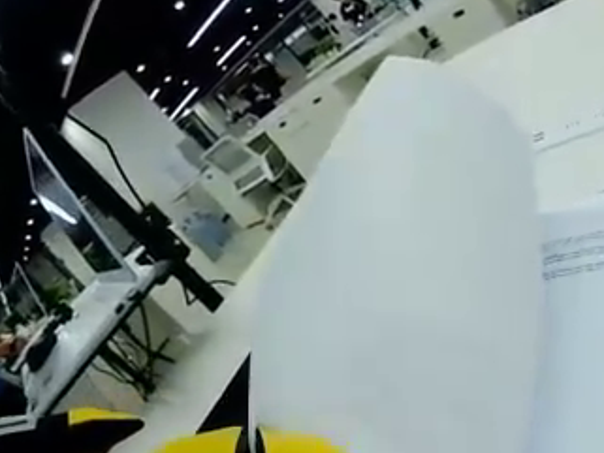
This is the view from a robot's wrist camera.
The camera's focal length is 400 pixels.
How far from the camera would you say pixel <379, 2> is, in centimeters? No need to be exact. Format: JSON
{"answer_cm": 509}

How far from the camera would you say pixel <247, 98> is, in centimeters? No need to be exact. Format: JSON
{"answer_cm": 514}

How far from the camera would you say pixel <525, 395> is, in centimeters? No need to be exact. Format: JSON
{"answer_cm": 16}

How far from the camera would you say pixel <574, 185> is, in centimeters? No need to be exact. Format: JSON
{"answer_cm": 27}

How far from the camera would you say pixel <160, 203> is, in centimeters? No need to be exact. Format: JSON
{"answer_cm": 419}

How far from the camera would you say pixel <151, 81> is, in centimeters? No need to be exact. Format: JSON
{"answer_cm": 521}

